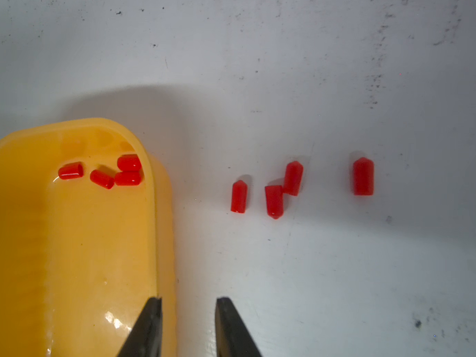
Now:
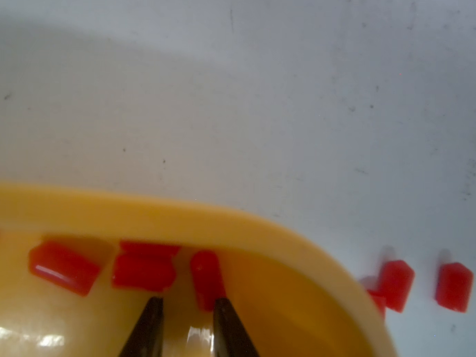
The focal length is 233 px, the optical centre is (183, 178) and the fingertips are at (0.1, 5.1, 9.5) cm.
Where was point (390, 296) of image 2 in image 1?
[289, 187]
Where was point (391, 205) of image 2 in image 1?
[286, 126]
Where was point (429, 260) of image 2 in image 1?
[340, 162]
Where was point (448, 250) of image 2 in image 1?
[360, 151]
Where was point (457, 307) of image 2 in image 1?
[366, 192]
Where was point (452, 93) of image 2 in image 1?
[331, 37]
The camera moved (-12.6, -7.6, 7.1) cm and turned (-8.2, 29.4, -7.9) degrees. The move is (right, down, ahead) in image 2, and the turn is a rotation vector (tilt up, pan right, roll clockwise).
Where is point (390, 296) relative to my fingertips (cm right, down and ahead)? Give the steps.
Match in image 1: (289, 187)
Lens distortion: small
Corrected for the turn = (289, 187) rotated by (8.2, -29.4, 7.9) degrees = (163, 159)
Disparity in x = 163 - 390 = -227 px
Pixels from centre = 163 - 183 = -20 px
Depth = (focal length · move right - pixels from centre · move ahead) / disparity = (233 · (-12.6) - (-20) · 7.1) / (-227) = (-2935.8 - (-142)) / (-227) = -2793.8 / (-227) = 12.3 cm
Right of the camera ≈ 11.0 cm
Down from the camera ≈ 5.9 cm
From the fingertips = (right, down, depth) - fingertips = (11.0, 5.9, 12.3) - (0.1, 5.1, 9.5) = (10.9, 0.8, 2.8) cm
If I closed now, would that point be between the fingertips? no
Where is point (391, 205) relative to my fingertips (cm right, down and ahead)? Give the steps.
Match in image 1: (286, 126)
Lens distortion: small
Corrected for the turn = (286, 126) rotated by (8.2, -29.4, 7.9) degrees = (170, 102)
Disparity in x = 170 - 391 = -221 px
Pixels from centre = 170 - 183 = -13 px
Depth = (focal length · move right - pixels from centre · move ahead) / disparity = (233 · (-12.6) - (-13) · 7.1) / (-221) = (-2935.8 - (-92.3)) / (-221) = -2843.5 / (-221) = 12.9 cm
Right of the camera = (x - centre x) · depth / focal length = (391 - 183) · 12.9 / 233 = 11.5 cm
Down from the camera = (y - centre y) · depth / focal length = (205 - 178) · 12.9 / 233 = 1.5 cm
From the fingertips = (right, down, depth) - fingertips = (11.5, 1.5, 12.9) - (0.1, 5.1, 9.5) = (11.4, -3.6, 3.4) cm
If I closed now, would that point be between the fingertips? no
